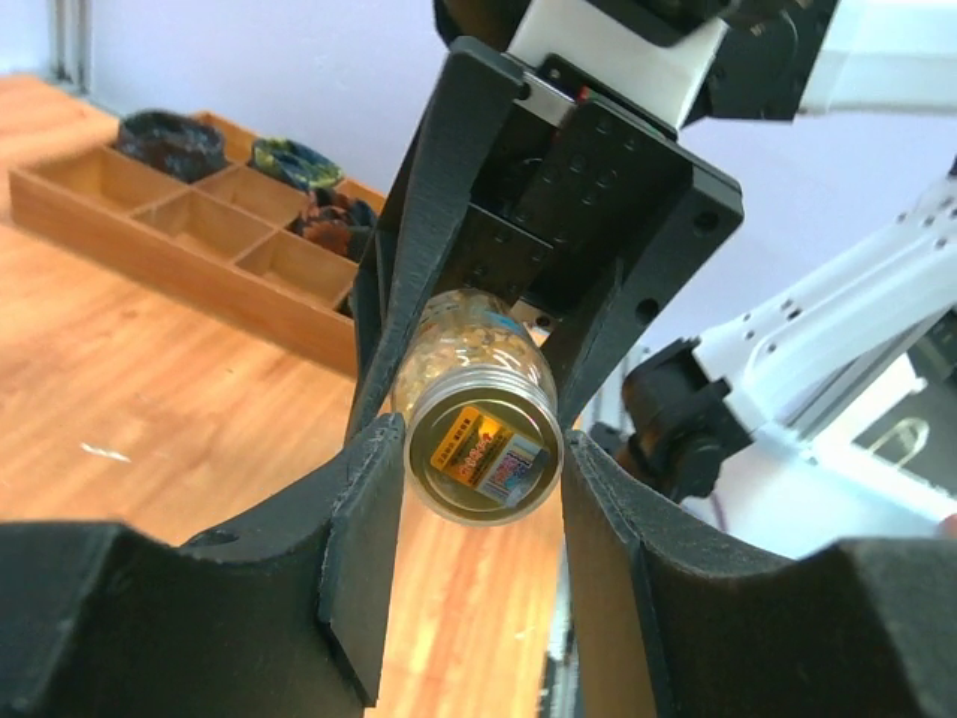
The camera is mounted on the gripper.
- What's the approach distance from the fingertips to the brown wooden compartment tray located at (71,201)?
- 286 mm
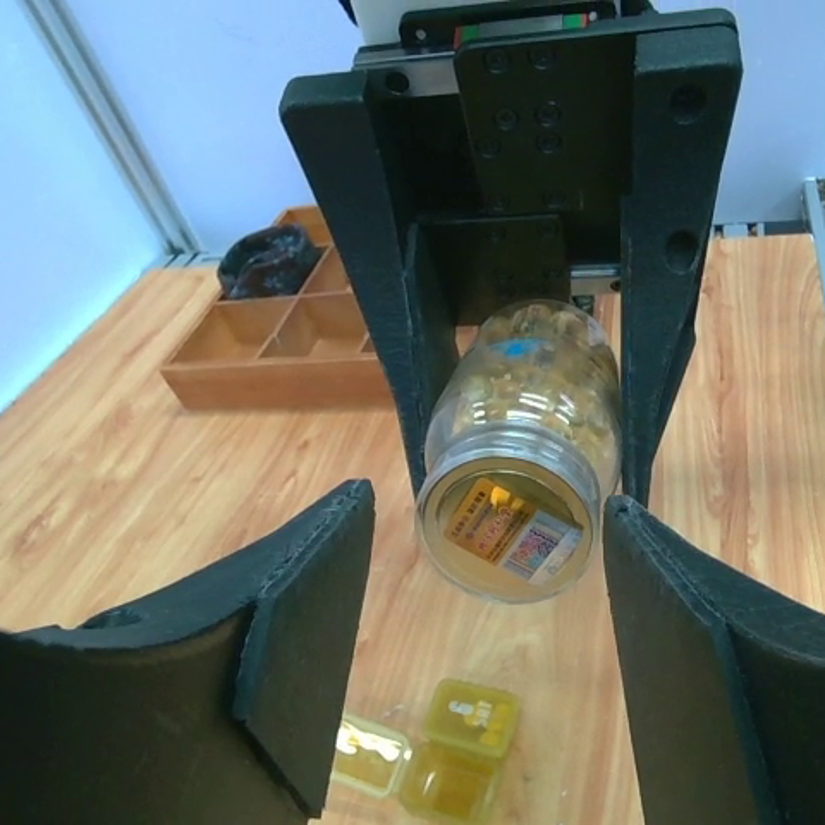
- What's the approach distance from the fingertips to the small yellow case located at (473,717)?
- 10 mm
